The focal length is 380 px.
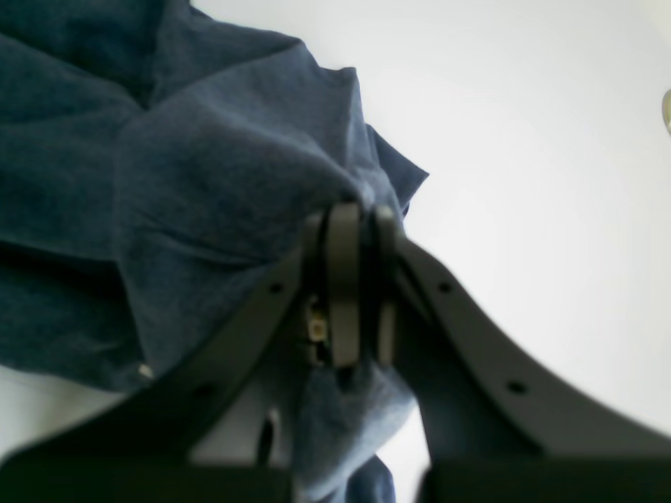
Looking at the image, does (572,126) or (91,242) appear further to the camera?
(572,126)

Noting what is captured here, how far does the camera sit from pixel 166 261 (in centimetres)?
12.7

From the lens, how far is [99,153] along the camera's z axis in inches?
6.25

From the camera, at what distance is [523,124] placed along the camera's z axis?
0.309 metres

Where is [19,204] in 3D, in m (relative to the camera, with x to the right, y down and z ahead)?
(-0.121, -0.018, 0.154)

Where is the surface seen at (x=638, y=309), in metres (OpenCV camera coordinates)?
(0.295, 0.056, 0.351)

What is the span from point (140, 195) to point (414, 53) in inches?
8.87

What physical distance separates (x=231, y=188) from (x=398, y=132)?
17.2 centimetres

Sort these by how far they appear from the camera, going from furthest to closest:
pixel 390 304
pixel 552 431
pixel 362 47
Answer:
pixel 362 47 > pixel 390 304 > pixel 552 431

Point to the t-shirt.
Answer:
(121, 140)

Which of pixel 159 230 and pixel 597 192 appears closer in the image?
pixel 159 230

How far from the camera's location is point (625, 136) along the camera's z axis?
361 mm

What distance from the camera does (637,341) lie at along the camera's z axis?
0.348 meters

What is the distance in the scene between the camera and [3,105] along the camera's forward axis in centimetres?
15.5

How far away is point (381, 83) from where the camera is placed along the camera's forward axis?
26.1cm

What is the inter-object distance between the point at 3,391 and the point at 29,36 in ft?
0.504

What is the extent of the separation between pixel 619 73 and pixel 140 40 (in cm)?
42.7

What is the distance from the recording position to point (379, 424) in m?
0.113
